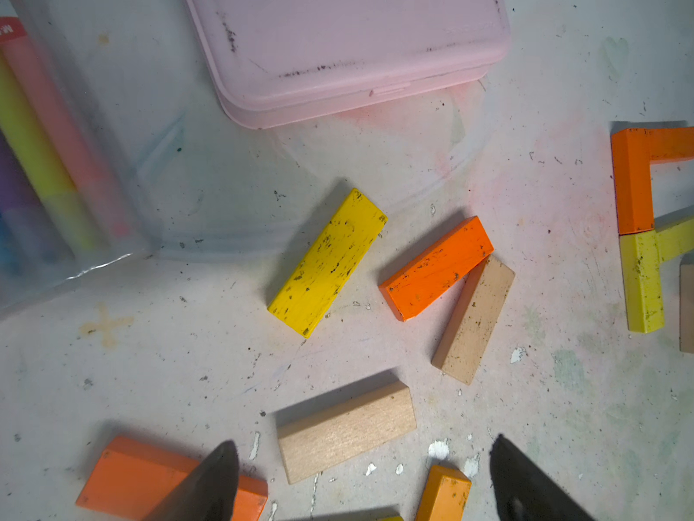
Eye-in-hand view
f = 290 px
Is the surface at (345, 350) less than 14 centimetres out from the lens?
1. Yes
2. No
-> 2
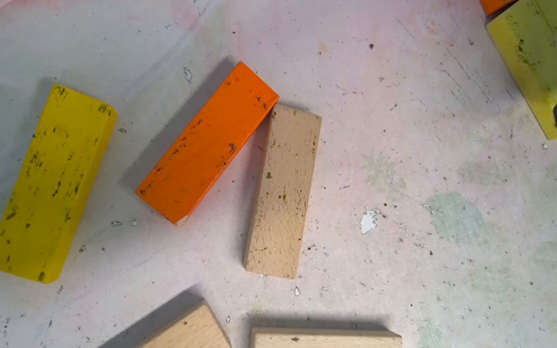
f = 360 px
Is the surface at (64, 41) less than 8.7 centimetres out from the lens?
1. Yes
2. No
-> 2
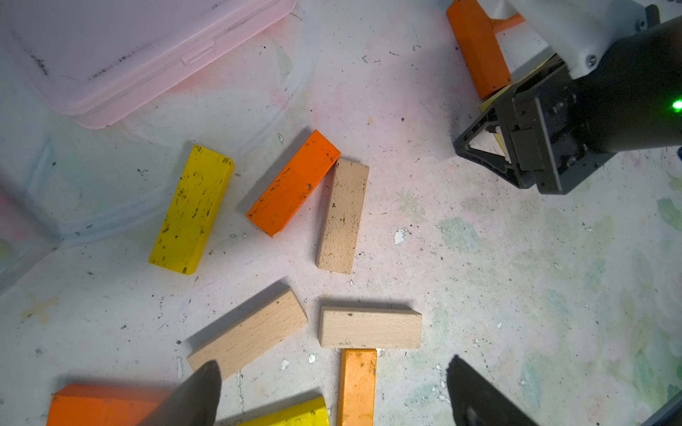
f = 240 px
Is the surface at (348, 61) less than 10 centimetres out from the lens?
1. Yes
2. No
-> 2
